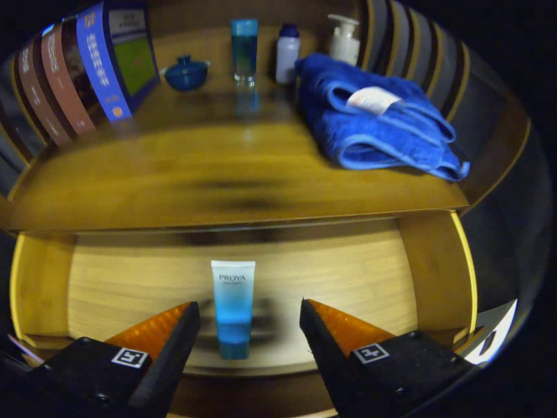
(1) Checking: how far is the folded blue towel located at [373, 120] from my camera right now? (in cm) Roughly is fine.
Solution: 14 cm.
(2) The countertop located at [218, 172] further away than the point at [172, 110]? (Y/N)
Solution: N.
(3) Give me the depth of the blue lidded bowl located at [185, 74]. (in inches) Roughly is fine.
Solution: 8 in.
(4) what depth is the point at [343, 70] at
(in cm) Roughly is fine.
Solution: 15 cm.
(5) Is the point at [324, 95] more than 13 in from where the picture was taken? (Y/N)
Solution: N.
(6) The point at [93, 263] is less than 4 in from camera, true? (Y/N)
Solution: N.
